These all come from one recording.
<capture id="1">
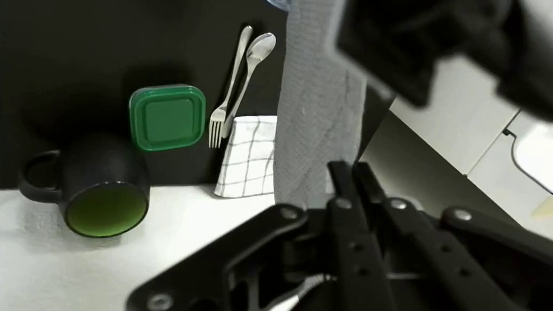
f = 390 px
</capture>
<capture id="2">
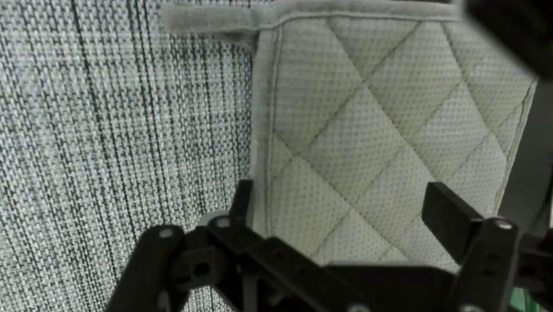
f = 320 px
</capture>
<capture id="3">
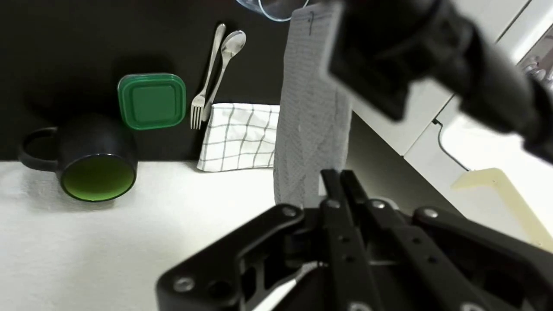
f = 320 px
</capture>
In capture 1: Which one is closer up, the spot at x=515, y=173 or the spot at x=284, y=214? The spot at x=284, y=214.
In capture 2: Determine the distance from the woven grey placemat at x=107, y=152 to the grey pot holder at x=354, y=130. Roughly 12.1 centimeters.
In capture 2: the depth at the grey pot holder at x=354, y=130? Roughly 17.3 centimeters.
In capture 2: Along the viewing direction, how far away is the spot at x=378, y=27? Roughly 15.7 centimeters.
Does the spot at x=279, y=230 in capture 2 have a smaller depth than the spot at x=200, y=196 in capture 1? Yep.
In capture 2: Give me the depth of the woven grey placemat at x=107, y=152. Roughly 13.6 centimeters.
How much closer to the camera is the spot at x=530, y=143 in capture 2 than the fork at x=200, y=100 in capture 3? 27.1 centimeters.
